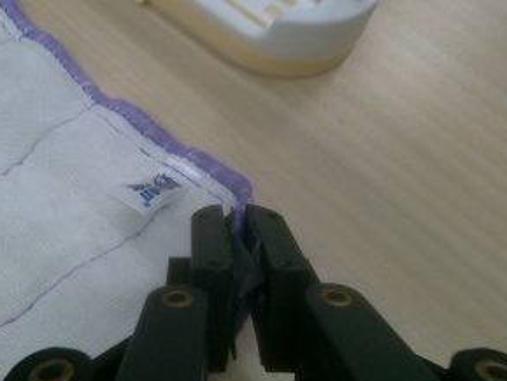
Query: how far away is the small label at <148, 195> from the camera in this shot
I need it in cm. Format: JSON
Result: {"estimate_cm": 10.2}
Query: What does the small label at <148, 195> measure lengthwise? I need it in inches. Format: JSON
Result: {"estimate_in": 0.7}
